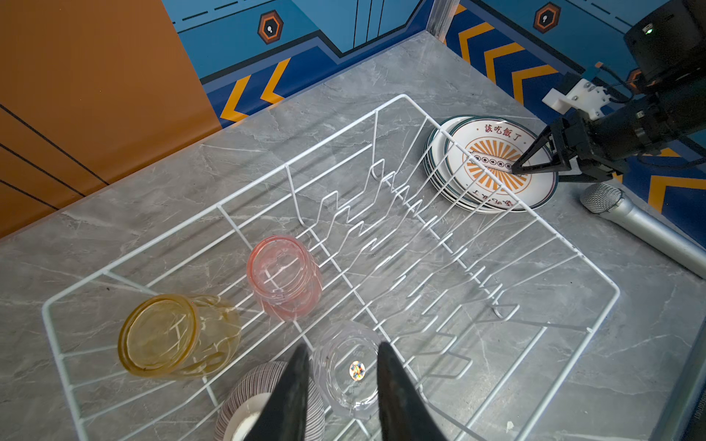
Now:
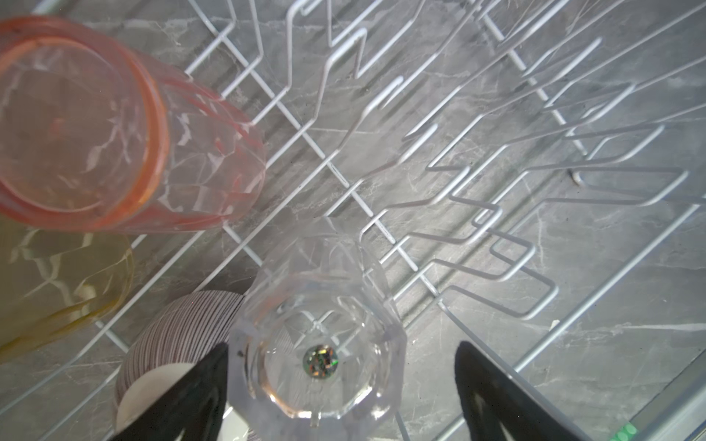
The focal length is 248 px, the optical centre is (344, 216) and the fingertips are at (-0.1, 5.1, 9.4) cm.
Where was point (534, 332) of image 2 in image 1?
[496, 430]
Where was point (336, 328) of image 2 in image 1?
[361, 354]
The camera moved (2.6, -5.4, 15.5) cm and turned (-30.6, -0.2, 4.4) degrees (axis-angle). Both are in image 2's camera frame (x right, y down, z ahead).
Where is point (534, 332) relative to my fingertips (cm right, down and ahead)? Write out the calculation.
In image 1: (496, 430)
Lens distortion: small, but non-square pixels can throw off triangulation
Depth by eye ≈ 21.9 cm
Right of the camera ≈ 16.9 cm
Down from the camera ≈ 9.6 cm
Offset = (right, down, depth) − fingertips = (16.9, 9.6, 21.9) − (-0.1, 5.1, 9.4) = (17.0, 4.5, 12.5) cm
Between the fingers? no
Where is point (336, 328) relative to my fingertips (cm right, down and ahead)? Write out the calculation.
In image 1: (361, 354)
Lens distortion: small, but non-square pixels can throw off triangulation
Depth by eye ≈ 9.2 cm
Right of the camera ≈ -0.3 cm
Down from the camera ≈ 3.9 cm
Offset = (right, down, depth) − fingertips = (-0.3, 3.9, 9.2) − (-0.1, 5.1, 9.4) = (-0.2, -1.2, -0.2) cm
Between the fingers? maybe
